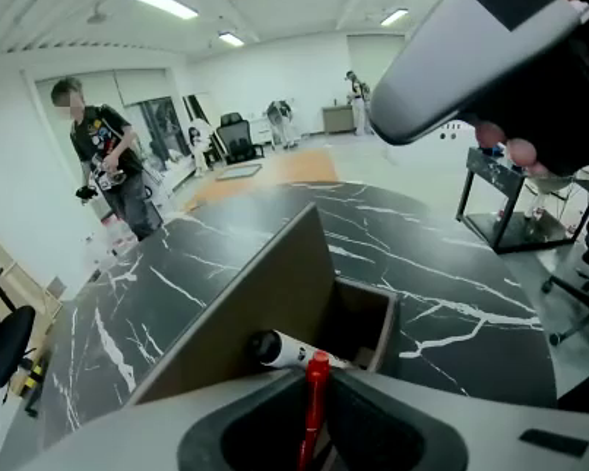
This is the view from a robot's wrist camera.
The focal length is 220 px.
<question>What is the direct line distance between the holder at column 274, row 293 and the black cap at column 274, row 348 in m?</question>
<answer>0.03 m</answer>
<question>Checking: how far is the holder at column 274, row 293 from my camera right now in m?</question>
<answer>0.11 m</answer>
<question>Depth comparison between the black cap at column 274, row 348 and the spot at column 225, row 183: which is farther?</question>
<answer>the spot at column 225, row 183</answer>
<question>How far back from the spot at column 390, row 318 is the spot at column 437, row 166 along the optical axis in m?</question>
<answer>3.17 m</answer>
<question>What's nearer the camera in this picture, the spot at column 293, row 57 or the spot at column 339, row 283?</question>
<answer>the spot at column 339, row 283</answer>
